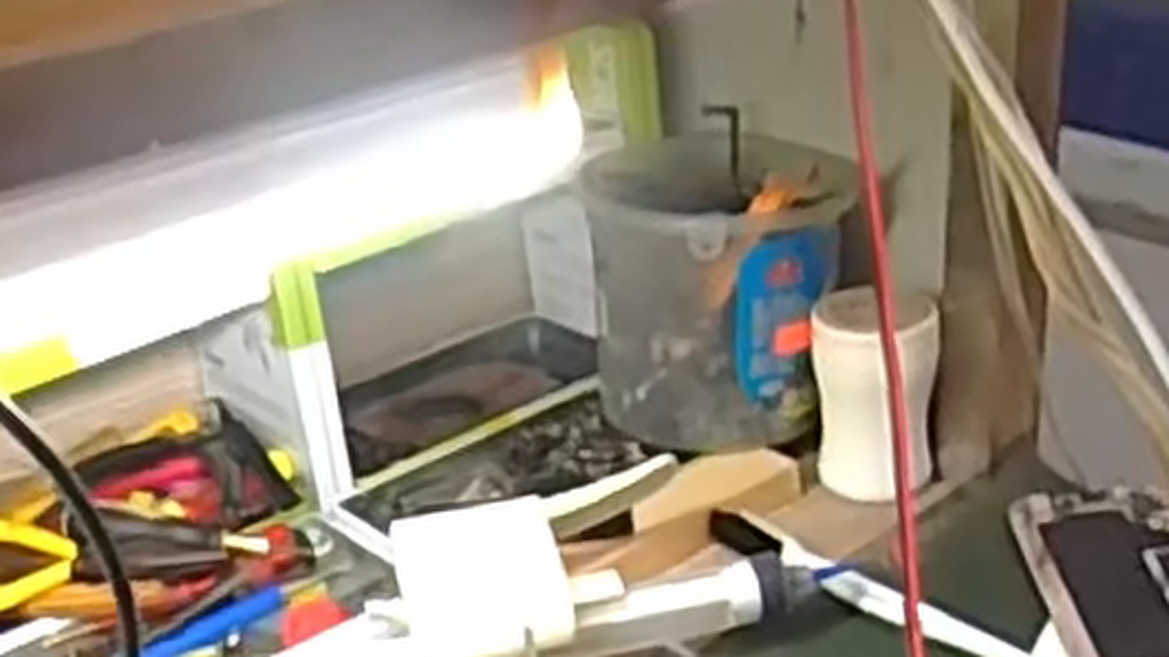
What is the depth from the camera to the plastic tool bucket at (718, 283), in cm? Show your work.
Opposite edges: (723, 111), (723, 452)
Actual span across the line of sight ≈ 15.8 cm
Apparent span = 452 - 111 = 341 px
Focal length ≈ 1630 px
Distance = focal length * actual span / apparent span = 1630 * 15.8 / 341 = 75.5 cm
